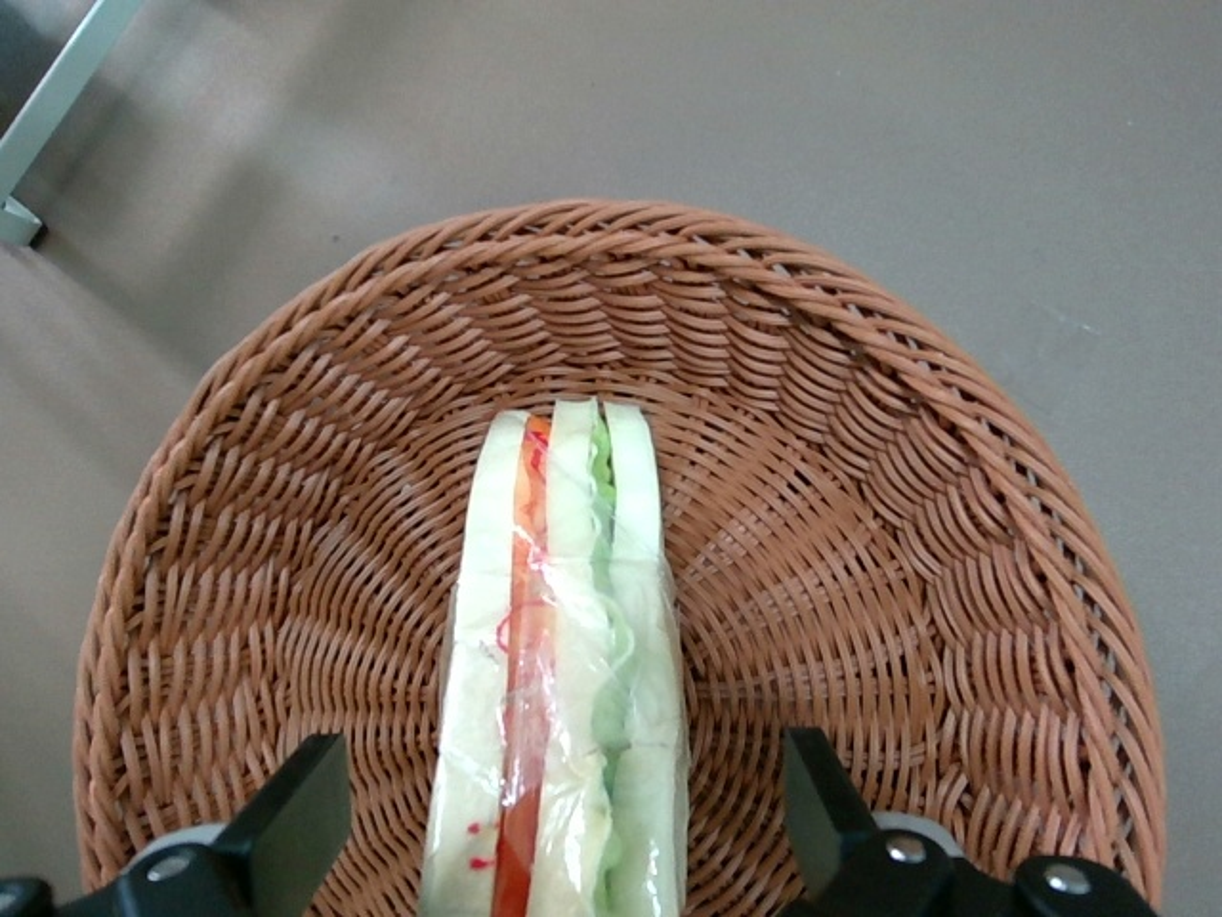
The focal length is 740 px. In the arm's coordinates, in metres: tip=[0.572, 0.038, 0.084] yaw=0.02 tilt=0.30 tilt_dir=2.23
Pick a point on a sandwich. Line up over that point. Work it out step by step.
Sandwich: at (558, 648)
Spot straight below the gripper: (561, 706)
Error right in the image ≈ 0.000 m
Error up in the image ≈ 0.013 m
Image right, in the arm's axes = (cos(yaw), sin(yaw)) = (cos(0.02), sin(0.02)) = (1.000, 0.020)
Image up, in the arm's axes = (-sin(yaw), cos(yaw)) = (-0.020, 1.000)
Move = error right * image right + error up * image up = 0.000 * (1.000, 0.020) + 0.013 * (-0.020, 1.000) = (0.000, 0.013) m
Goal = tip + move = (0.572, 0.038) + (0.000, 0.013) = (0.572, 0.051) m
Length of the move = sqrt(0.000^2 + 0.013^2) = 0.013 m
Lined up before moving (within 0.02 m)? 0.013 < 0.02, so yes
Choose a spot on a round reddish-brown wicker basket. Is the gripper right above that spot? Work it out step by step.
Round reddish-brown wicker basket: at (879, 478)
Spot straight below the gripper: (561, 706)
Error right in the image ≈ 0.080 m
Error up in the image ≈ 0.052 m
Image right, in the arm's axes = (cos(yaw), sin(yaw)) = (cos(0.02), sin(0.02)) = (1.000, 0.020)
Image up, in the arm's axes = (-sin(yaw), cos(yaw)) = (-0.020, 1.000)
Move = error right * image right + error up * image up = 0.080 * (1.000, 0.020) + 0.052 * (-0.020, 1.000) = (0.079, 0.054) m
Goal = tip + move = (0.572, 0.038) + (0.079, 0.054) = (0.651, 0.092) m
Length of the move = sqrt(0.079^2 + 0.054^2) = 0.096 m
Lined up (within 0.02 m)? 0.096 >= 0.02, so no
